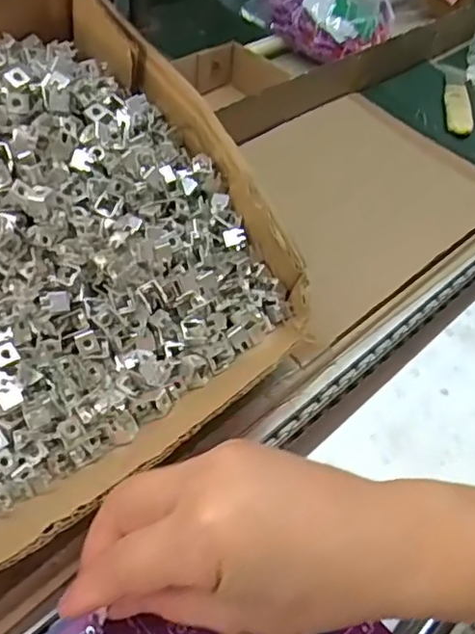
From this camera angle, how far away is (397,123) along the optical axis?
562mm

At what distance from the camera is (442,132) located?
58.0 cm

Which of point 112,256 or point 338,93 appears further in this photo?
point 338,93

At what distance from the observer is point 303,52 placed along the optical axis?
34.14 inches

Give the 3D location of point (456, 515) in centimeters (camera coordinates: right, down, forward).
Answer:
(8.5, 7.7, 23.5)

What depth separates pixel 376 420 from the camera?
1.417 ft

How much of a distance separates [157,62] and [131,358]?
188mm

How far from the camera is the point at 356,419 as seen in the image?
0.43 m

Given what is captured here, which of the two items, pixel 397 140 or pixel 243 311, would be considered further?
pixel 397 140

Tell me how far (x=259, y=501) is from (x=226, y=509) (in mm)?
13

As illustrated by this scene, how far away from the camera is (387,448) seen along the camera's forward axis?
16.51 inches

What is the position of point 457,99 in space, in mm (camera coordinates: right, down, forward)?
(222, -219, 611)

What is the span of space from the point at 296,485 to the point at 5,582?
147 millimetres

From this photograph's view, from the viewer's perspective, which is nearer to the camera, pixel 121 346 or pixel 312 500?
pixel 312 500

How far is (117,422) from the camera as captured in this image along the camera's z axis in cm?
30.5

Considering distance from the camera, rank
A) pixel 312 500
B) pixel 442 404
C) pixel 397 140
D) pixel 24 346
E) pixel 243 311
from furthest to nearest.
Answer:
1. pixel 397 140
2. pixel 442 404
3. pixel 243 311
4. pixel 24 346
5. pixel 312 500

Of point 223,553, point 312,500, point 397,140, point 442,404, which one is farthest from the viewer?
point 397,140

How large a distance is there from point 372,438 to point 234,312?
0.15 metres

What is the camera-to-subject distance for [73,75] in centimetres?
36.7

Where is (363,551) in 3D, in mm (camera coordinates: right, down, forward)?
(45, 84, 217)

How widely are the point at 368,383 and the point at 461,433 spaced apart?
7.4 centimetres

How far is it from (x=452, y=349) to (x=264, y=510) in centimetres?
31.0

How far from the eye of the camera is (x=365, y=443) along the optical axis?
419mm
